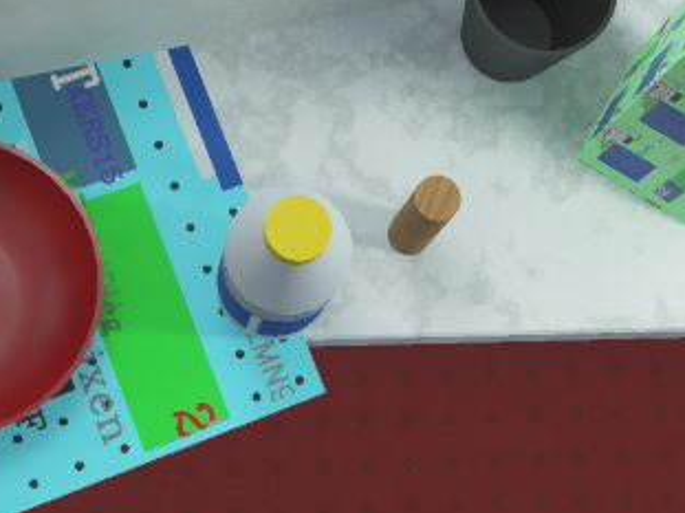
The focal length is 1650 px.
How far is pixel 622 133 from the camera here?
84.5 cm

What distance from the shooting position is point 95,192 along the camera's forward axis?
2.880 feet

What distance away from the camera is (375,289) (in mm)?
887

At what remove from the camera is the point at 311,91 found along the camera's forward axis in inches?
35.57

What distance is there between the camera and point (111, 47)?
0.872 m

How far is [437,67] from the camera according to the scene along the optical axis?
0.915 meters

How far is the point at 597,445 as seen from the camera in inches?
67.88

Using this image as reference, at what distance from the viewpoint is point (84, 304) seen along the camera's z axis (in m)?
0.843
